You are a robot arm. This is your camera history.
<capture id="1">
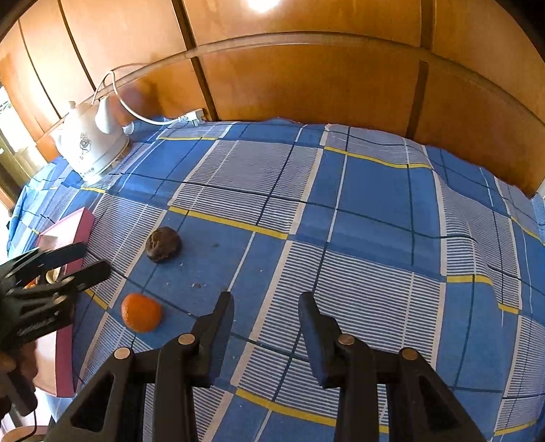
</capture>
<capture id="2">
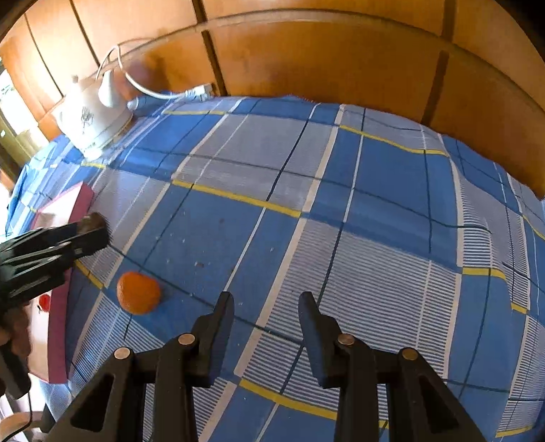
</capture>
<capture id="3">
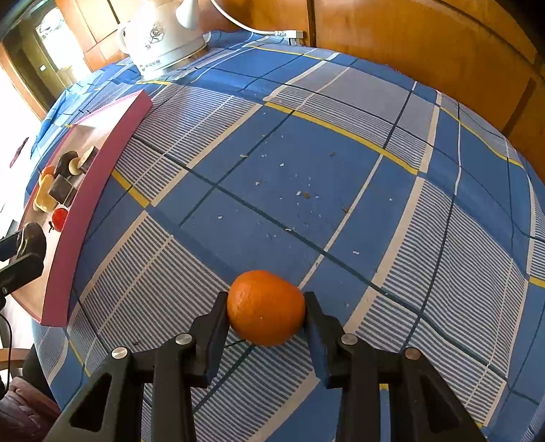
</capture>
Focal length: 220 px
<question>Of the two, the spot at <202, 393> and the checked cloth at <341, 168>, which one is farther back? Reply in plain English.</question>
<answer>It's the checked cloth at <341, 168>.</answer>
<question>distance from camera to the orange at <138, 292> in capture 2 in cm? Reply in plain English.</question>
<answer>Maybe 15.0 centimeters.</answer>
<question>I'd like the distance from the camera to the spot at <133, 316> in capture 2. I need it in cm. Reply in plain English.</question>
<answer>I'd say 16.8 centimeters.</answer>
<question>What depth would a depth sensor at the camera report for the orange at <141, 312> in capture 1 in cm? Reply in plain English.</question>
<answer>Somewhere near 16.0 centimeters.</answer>
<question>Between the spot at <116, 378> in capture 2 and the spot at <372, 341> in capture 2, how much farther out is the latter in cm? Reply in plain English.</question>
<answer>The spot at <372, 341> in capture 2 sits 9.7 centimeters further back.</answer>
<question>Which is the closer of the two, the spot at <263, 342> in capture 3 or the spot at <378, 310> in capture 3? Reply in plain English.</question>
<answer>Going with the spot at <263, 342> in capture 3.</answer>
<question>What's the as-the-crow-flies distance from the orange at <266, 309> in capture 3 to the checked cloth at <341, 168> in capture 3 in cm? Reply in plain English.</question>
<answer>Somewhere around 12.6 centimeters.</answer>
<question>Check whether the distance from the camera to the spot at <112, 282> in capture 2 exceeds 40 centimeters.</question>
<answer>no</answer>
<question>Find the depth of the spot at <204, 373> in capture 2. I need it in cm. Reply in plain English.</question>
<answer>I'd estimate 5.9 centimeters.</answer>
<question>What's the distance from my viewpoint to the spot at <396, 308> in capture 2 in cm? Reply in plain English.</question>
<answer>I'd estimate 15.2 centimeters.</answer>
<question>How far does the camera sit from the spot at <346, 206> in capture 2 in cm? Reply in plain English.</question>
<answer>It's 20.9 centimeters away.</answer>
